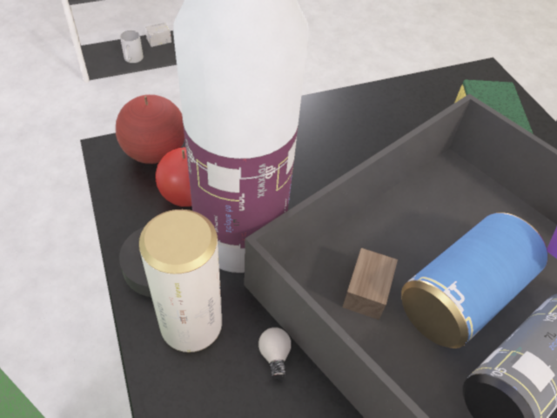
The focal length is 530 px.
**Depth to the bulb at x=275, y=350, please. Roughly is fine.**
432 millimetres.

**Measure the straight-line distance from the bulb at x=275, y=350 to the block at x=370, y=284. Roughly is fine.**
Roughly 102 millimetres.

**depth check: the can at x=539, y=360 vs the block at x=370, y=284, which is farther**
The block is further.

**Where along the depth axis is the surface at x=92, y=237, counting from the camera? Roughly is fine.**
1541 millimetres from the camera.

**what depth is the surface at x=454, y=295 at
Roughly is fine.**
I'd say 421 millimetres.

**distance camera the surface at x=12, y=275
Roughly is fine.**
It's roughly 1447 millimetres from the lens.

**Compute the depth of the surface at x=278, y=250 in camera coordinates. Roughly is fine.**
Around 480 millimetres.

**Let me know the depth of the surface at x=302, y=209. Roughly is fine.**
Depth: 458 millimetres.

